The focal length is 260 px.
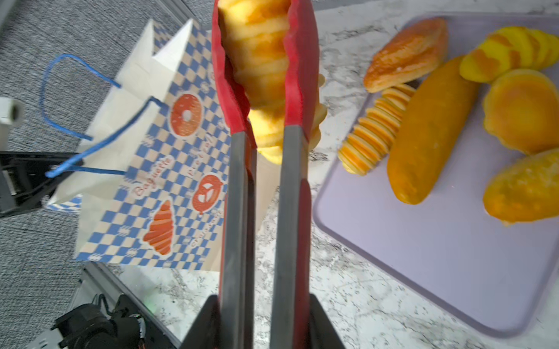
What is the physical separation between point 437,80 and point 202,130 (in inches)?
12.59

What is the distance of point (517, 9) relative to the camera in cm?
39.1

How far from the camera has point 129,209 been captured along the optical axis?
0.871ft

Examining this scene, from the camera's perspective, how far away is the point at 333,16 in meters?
0.557

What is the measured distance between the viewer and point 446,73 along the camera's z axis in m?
0.357

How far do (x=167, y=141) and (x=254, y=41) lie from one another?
0.211m

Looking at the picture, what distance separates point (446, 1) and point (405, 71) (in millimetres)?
176

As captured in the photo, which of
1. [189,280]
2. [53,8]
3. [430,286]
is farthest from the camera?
[53,8]

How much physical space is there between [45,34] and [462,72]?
843 mm

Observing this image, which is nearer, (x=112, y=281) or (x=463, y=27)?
(x=463, y=27)

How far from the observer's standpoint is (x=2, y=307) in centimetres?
60.5

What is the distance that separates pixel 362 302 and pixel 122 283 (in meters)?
0.570

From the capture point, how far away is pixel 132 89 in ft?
1.133

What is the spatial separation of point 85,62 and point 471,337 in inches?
36.20

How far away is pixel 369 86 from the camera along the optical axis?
16.69 inches

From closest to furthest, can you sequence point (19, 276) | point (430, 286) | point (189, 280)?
point (430, 286), point (189, 280), point (19, 276)

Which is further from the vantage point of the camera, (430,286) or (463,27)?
(463,27)

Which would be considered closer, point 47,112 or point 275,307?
point 275,307

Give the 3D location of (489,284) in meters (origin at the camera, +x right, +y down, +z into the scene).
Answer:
(0.239, 0.116, 0.318)

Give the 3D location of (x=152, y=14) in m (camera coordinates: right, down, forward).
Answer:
(-0.396, -0.465, 0.760)

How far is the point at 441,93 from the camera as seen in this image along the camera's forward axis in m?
0.350

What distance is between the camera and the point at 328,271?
408 mm

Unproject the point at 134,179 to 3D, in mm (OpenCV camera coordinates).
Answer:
(-151, 5, 259)
